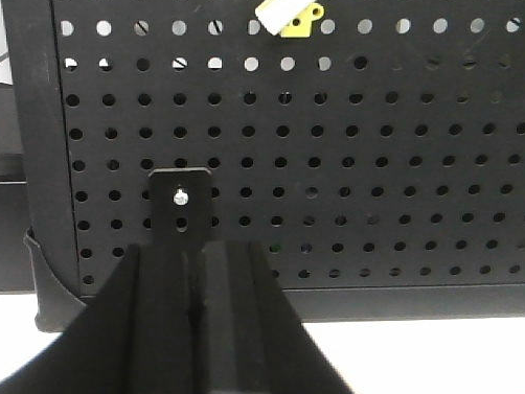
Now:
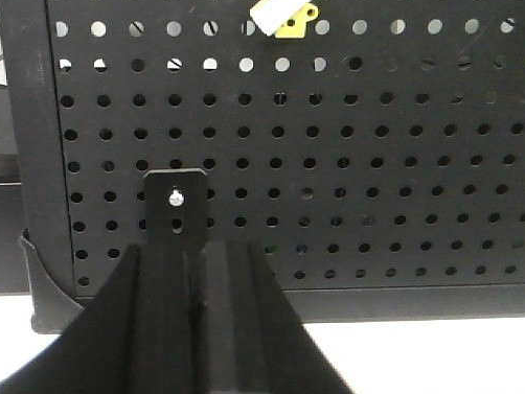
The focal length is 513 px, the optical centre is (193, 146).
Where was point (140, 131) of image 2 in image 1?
[145, 130]
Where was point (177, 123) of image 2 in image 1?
[182, 122]
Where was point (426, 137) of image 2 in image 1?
[430, 136]
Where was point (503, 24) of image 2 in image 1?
[509, 24]
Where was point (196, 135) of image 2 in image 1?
[200, 134]
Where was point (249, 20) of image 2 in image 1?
[253, 19]
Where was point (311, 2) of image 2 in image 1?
[316, 1]
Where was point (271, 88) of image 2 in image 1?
[276, 87]
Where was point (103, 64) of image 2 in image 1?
[108, 63]
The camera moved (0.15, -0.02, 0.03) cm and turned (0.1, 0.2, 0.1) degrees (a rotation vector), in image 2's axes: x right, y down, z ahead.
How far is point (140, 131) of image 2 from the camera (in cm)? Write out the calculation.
In image 1: (145, 130)
Lens distortion: small
Without the rotation = (145, 130) rotated by (-0.1, -0.2, -0.1) degrees = (143, 131)
Shift in x = 143 - 140 = 3 px, too small to triangulate
Estimated depth ≈ 24.1 cm
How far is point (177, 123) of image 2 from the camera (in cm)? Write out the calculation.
In image 1: (182, 122)
Lens distortion: small
Without the rotation = (182, 122) rotated by (-0.1, -0.2, -0.1) degrees = (180, 123)
Shift in x = 180 - 177 = 3 px, too small to triangulate
Estimated depth ≈ 23.5 cm
